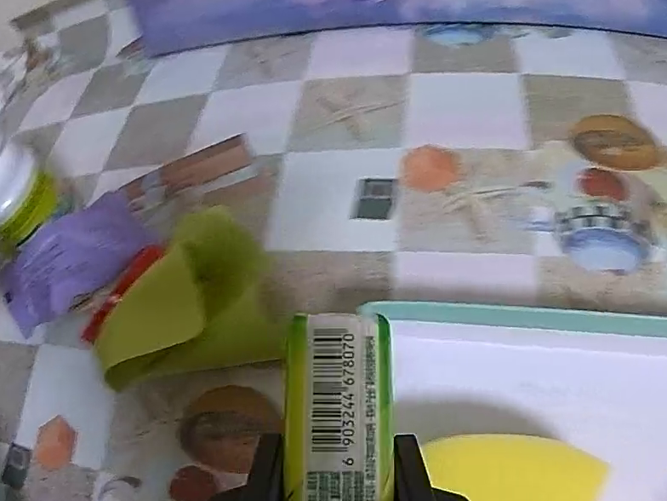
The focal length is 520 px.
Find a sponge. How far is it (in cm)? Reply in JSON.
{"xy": [501, 478], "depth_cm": 16.1}
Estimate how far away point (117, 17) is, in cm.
38.4
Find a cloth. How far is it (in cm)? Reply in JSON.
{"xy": [186, 308], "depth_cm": 20.4}
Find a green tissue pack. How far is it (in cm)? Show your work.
Location: (339, 461)
Endpoints: (284, 468), (390, 468)
Apparent span = 390 - 284 = 106 px
Actual span ≈ 2.1 cm
Distance = focal length × actual span / apparent span = 520 × 2.1 / 106 = 10.3 cm
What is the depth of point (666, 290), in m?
0.205
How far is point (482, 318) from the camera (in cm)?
19.6
